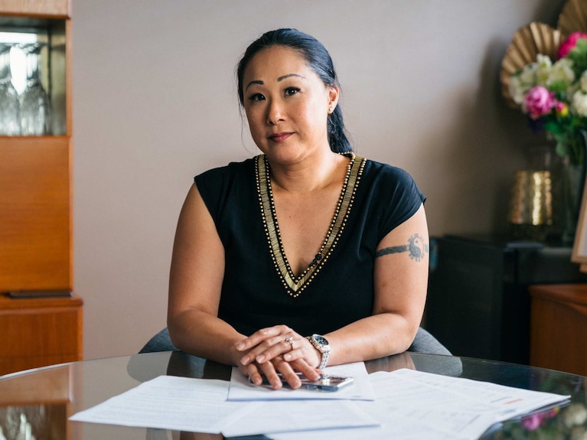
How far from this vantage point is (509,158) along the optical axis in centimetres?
360

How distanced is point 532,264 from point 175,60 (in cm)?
167

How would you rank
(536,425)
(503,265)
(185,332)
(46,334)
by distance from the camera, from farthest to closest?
(503,265), (46,334), (185,332), (536,425)

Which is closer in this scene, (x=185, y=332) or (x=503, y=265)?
(x=185, y=332)

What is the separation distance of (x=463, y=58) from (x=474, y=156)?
453 mm

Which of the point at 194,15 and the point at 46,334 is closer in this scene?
the point at 46,334

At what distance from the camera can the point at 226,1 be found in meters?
3.16

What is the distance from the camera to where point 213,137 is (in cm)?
319

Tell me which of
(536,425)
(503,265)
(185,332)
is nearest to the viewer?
(536,425)

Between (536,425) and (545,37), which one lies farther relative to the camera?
(545,37)

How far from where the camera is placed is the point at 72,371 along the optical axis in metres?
1.52

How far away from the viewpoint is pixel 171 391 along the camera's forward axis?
51.7 inches

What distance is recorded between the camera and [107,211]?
308 cm

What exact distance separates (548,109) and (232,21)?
4.48 ft

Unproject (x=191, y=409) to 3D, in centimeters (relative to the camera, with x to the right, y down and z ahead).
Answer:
(-16, 30, 120)

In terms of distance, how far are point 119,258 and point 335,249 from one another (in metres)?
1.43

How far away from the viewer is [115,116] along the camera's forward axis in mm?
3053

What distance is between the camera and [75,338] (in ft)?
8.42

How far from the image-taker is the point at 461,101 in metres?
3.51

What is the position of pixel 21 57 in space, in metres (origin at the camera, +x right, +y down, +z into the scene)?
(-1.01, -0.60, 2.82)

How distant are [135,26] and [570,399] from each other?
7.67 feet

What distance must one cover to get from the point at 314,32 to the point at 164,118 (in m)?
0.76

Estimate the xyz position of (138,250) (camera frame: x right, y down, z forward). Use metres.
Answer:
(-0.64, 0.13, 3.14)
